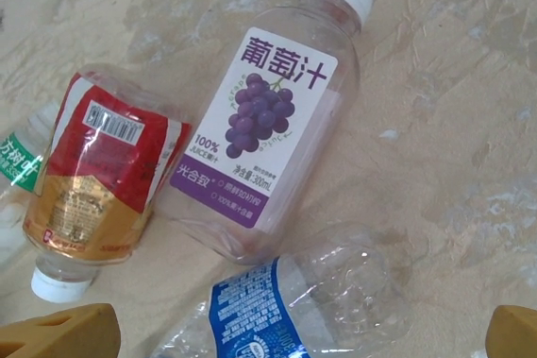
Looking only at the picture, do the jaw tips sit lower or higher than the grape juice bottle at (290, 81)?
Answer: lower
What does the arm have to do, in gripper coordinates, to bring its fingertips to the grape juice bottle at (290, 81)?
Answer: left 0.7 cm, up 3.7 cm, forward 11.8 cm
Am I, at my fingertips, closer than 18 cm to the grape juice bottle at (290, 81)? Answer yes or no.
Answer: yes
